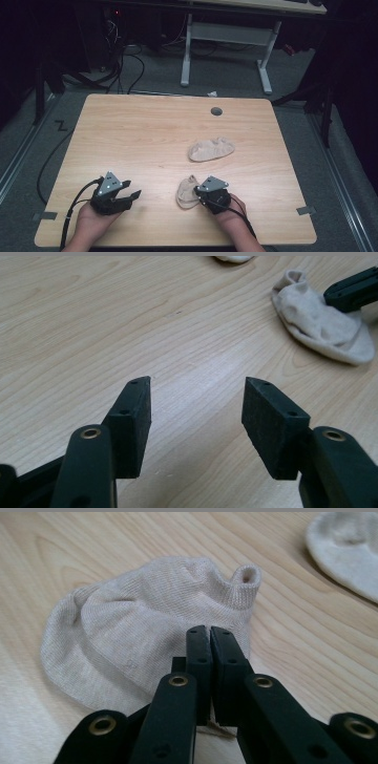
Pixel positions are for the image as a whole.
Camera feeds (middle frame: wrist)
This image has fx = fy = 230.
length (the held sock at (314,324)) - 11 cm
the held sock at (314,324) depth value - 19 cm
